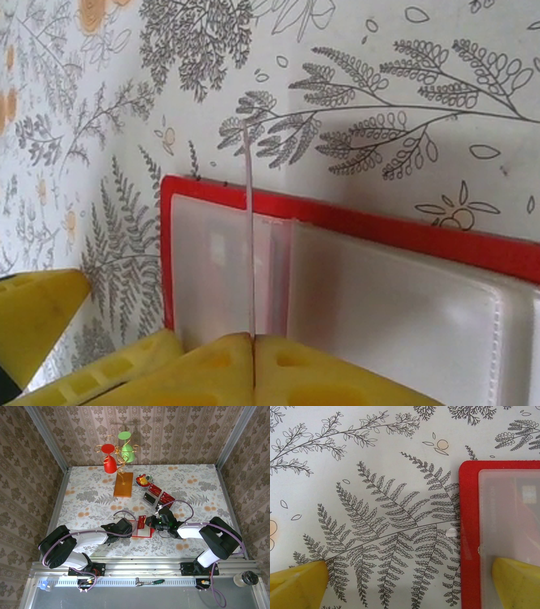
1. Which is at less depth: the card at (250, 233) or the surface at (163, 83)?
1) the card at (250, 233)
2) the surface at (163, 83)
1
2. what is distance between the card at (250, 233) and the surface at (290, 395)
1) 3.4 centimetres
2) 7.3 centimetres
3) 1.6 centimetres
2
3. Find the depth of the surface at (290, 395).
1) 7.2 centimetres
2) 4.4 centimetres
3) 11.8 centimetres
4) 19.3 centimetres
1
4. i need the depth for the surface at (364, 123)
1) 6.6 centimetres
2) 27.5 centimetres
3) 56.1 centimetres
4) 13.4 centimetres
4
